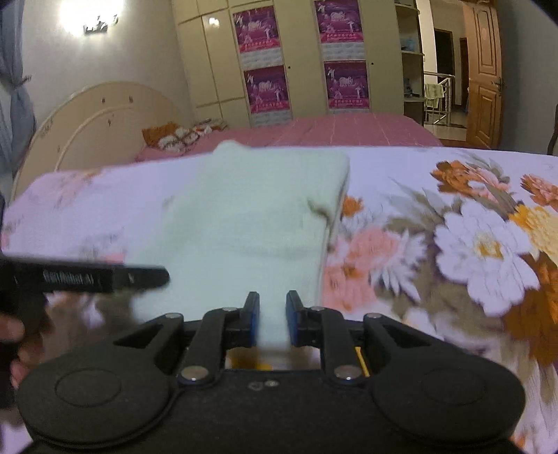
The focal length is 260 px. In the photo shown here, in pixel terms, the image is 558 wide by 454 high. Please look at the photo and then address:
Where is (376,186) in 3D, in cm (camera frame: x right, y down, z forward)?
(12.7, -6.7, 30.1)

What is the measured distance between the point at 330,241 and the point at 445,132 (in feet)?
13.187

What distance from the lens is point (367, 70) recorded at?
1.920 m

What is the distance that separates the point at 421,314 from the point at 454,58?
21.630 feet

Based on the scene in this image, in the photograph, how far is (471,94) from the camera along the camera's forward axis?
2.163m

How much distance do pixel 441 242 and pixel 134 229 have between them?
35.7 centimetres

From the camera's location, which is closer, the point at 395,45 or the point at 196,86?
the point at 395,45

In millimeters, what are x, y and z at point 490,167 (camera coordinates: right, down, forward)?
(346, -117, 298)

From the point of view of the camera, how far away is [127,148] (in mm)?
1524

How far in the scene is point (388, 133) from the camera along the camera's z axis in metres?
1.314

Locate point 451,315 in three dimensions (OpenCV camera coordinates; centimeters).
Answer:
(12.7, 5.4, 14.9)

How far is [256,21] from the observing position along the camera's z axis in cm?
175.9

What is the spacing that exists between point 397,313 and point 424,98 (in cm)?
306.8

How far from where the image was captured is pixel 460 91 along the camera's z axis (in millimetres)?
3946

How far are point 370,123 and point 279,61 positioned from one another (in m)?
1.165

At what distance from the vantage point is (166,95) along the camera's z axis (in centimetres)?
192.5

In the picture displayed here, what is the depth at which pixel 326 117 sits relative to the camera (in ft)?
5.721

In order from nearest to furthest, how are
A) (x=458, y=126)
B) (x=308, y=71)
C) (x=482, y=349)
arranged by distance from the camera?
(x=482, y=349) < (x=308, y=71) < (x=458, y=126)

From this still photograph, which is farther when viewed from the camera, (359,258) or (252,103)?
(252,103)

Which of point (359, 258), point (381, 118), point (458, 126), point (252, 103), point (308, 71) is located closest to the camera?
point (359, 258)

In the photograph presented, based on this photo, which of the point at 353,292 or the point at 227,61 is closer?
the point at 353,292

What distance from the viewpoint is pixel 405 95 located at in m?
2.132

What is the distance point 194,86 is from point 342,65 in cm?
147.8
